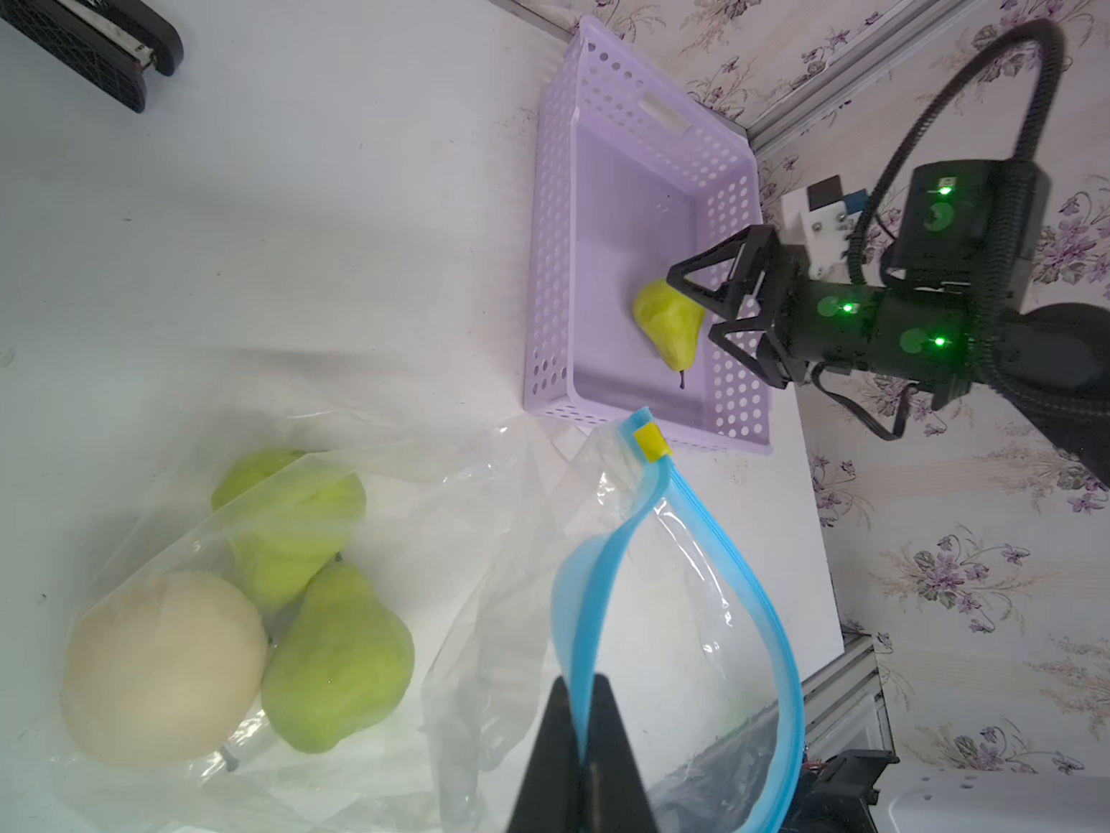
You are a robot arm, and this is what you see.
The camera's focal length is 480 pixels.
Input: To look directly at the green pear at (x=340, y=668), should a person facing the camera head-on turn right or left?
Output: right
Input: Should a centred tool travel away from or towards the left side of the frame to grab the green pear at (x=340, y=668)?
Output: towards
